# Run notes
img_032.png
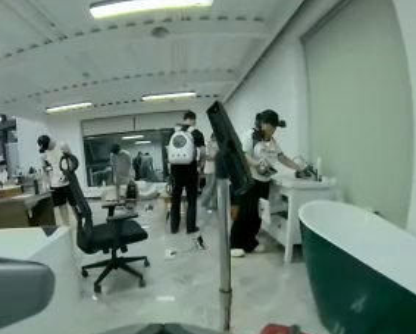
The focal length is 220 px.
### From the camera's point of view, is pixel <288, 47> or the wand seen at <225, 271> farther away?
Of the pair the wand seen at <225, 271> and pixel <288, 47>, the one farther out is pixel <288, 47>.

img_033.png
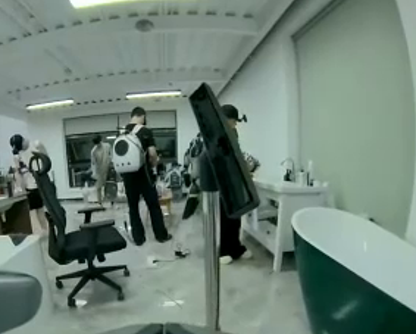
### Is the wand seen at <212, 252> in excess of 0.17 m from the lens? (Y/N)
Y

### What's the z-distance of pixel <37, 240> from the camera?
Relative to the camera, pixel <37, 240> sits at a depth of 1.12 m.

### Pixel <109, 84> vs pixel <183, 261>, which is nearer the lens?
In the comparison between pixel <109, 84> and pixel <183, 261>, the closer to the camera is pixel <183, 261>.

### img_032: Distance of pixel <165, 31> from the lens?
The scene depth at pixel <165, 31> is 2.45 m.

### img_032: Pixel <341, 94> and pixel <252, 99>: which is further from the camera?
Between pixel <341, 94> and pixel <252, 99>, the more distant from the lens is pixel <252, 99>.

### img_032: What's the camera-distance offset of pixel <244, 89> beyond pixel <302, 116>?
The distance from the camera to pixel <244, 89> exceeds that to pixel <302, 116> by 1.91 m.

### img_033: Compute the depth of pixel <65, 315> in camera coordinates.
The camera's distance to pixel <65, 315> comes out to 1.08 m.

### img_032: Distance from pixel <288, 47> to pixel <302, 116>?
The distance of pixel <302, 116> from pixel <288, 47> is about 0.96 m.

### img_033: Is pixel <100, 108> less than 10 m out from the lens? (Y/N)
Y

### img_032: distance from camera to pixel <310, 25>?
Pixel <310, 25> has a depth from the camera of 2.52 m.

